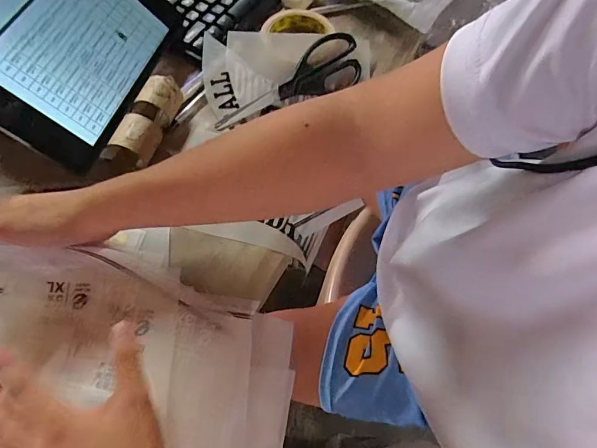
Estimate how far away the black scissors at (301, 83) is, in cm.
48.9
